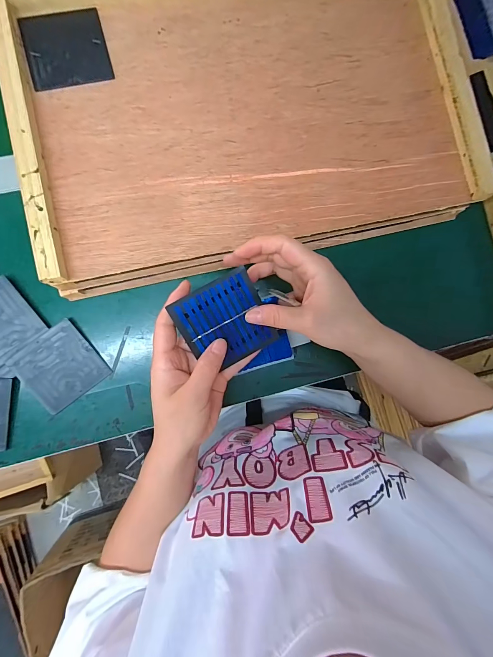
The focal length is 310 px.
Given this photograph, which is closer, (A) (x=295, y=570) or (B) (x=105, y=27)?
(A) (x=295, y=570)

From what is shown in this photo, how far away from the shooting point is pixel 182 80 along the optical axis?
1.043 ft

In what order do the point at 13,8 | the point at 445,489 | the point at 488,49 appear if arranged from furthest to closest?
1. the point at 488,49
2. the point at 13,8
3. the point at 445,489

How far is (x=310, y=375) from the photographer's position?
1.258ft

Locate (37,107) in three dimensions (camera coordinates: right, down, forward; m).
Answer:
(-0.211, -0.225, 0.303)

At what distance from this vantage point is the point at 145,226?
0.308 metres

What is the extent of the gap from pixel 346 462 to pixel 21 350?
35.9cm

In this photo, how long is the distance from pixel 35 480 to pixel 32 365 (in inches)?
25.06

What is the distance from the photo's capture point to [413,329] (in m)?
0.418

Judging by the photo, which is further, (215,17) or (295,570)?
(215,17)

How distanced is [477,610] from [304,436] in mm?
172

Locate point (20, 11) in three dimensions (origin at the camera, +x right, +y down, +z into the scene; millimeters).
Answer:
(-228, -322, 299)

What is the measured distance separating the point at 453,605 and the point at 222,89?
467 millimetres

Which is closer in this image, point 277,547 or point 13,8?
point 277,547

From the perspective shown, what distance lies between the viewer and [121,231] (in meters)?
0.305

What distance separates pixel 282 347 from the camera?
35.4 centimetres

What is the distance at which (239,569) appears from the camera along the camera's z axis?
0.241 metres

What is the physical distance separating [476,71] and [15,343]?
0.660 meters

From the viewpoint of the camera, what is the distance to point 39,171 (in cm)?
29.3

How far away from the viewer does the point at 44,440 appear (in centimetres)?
34.8

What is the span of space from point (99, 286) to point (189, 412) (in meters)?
0.172

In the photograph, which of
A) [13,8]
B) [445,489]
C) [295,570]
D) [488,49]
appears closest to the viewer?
[295,570]

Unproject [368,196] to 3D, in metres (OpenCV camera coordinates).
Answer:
(0.134, -0.147, 0.330)
